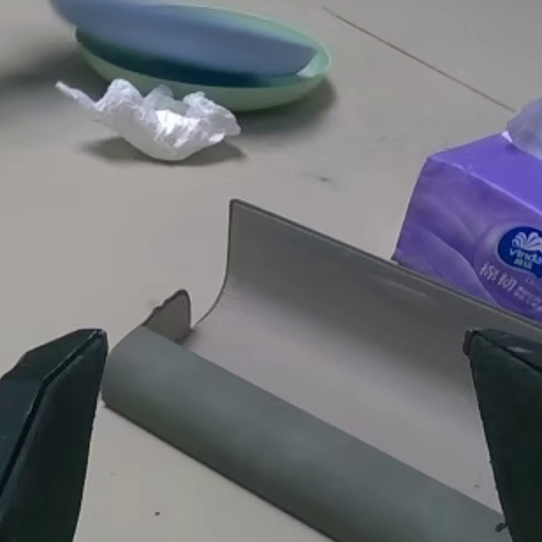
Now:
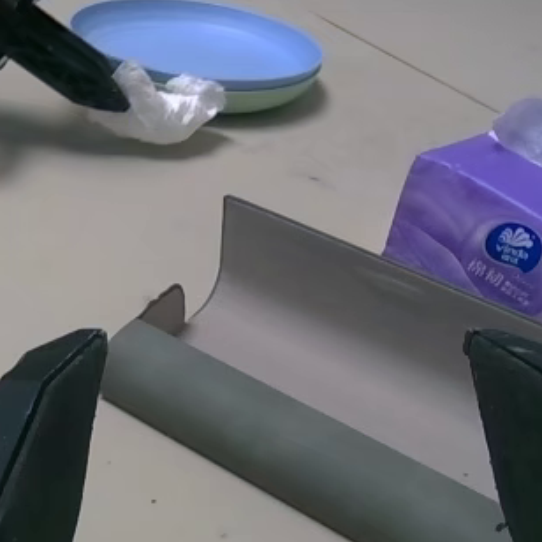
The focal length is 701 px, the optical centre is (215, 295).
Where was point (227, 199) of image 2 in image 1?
[234, 203]
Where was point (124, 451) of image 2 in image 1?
[128, 461]
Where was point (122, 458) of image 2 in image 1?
[126, 468]
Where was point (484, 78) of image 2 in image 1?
[497, 74]
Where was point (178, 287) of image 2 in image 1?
[184, 293]
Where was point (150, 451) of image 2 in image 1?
[154, 461]
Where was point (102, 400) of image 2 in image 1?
[105, 404]
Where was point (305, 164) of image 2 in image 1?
[314, 164]
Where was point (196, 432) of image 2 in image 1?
[201, 442]
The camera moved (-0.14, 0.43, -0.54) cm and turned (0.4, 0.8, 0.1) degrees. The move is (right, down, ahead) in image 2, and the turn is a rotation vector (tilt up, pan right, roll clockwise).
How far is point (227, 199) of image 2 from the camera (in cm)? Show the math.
Same point in image 1: (234, 203)
Lens distortion: small
With the camera's turn undone = (234, 203) rotated by (-0.4, -0.8, -0.1) degrees = (224, 208)
Disparity in y = 208 - 199 = 9 px, too small to triangulate
Depth by eye ≈ 28.9 cm
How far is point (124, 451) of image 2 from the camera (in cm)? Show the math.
Same point in image 1: (128, 461)
Lens distortion: small
With the camera's turn undone = (128, 461) rotated by (-0.4, -0.8, -0.1) degrees = (118, 467)
Disparity in y = 467 - 451 = 16 px
Pixels from centre = 467 - 295 = 172 px
Depth = (focal length × move down - pixels from centre × move ahead) / disparity = (701 × 0.43 - 172 × (-0.54)) / 16 = (301.43 - (-92.88)) / 16 = 394.31 / 16 = 24.6 cm
